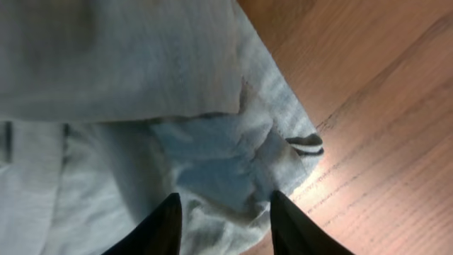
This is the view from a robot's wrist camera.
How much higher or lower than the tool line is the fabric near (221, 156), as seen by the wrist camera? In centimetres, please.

Roughly 1.3 cm up.

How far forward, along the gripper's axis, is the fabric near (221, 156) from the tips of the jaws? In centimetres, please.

Approx. 2.2 cm.

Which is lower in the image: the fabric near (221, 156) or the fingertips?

The fingertips are lower in the image.

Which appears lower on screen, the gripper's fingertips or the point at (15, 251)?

In the image, the point at (15, 251) appears lower than the gripper's fingertips.

